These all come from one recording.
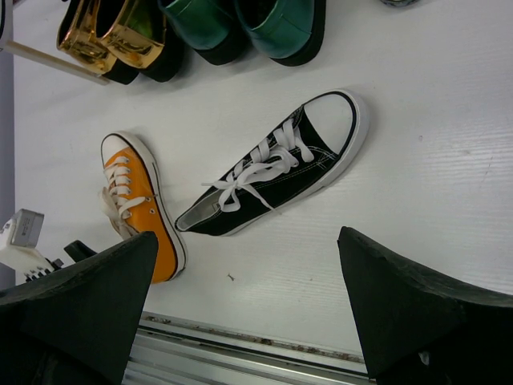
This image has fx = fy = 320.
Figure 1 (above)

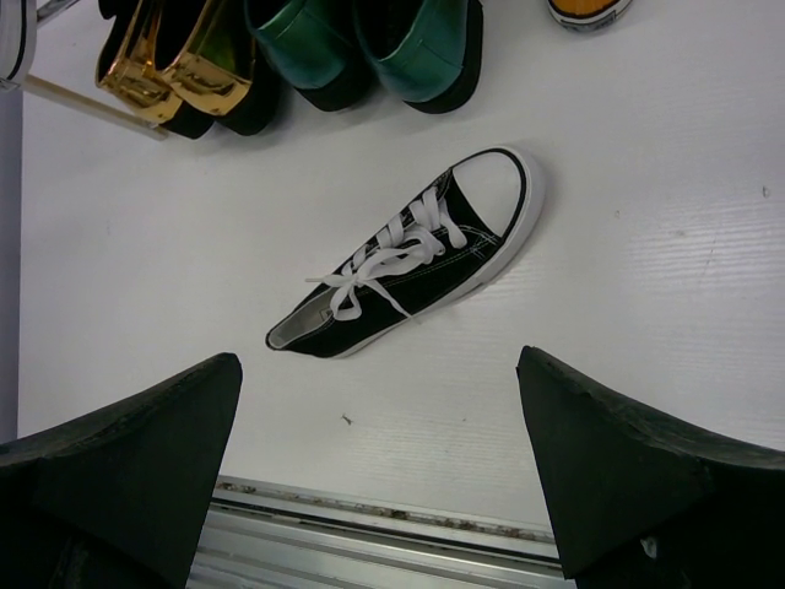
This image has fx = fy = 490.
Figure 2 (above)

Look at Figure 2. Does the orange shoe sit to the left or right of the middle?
right
